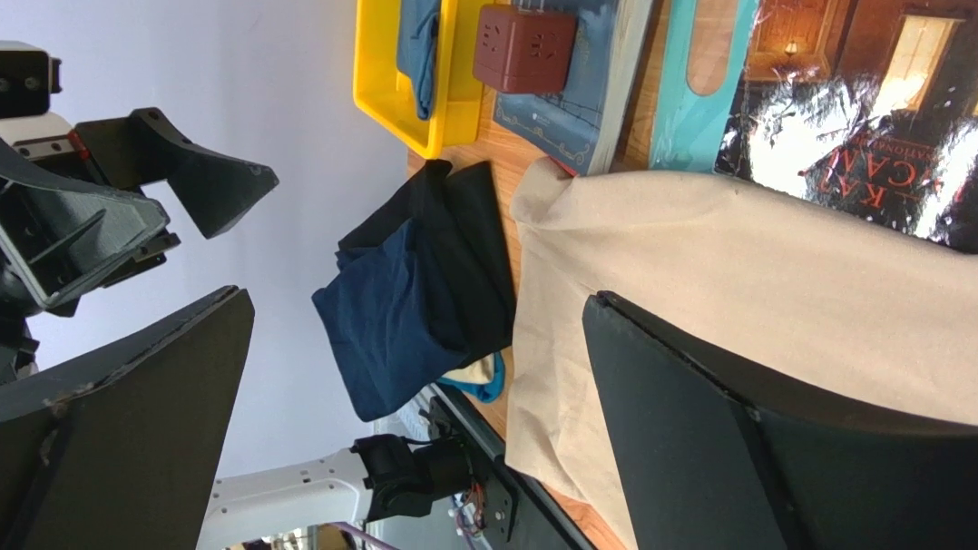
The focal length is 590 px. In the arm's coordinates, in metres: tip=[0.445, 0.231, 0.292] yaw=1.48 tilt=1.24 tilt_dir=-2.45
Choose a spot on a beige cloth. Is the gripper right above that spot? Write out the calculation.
Beige cloth: pixel (843, 301)
Where the gripper would land: (936, 219)
Offset right in the picture ≈ -0.042 m
Offset up in the picture ≈ -0.051 m
Picture right, in the arm's axes = (cos(yaw), sin(yaw)) = (cos(1.48), sin(1.48)) = (0.091, 0.996)
Picture up, in the arm's axes = (-sin(yaw), cos(yaw)) = (-0.996, 0.091)
Move = offset right × picture right + offset up × picture up = -0.042 × (0.091, 0.996) + (-0.051) × (-0.996, 0.091) = (0.047, -0.046) m
New position = tip + move = (0.445, 0.231) + (0.047, -0.046) = (0.492, 0.185) m
Distance to move = √(0.047² + (-0.046)²) = 0.066 m
Lined up (within 0.02 m)? 0.066 ≥ 0.02, so no
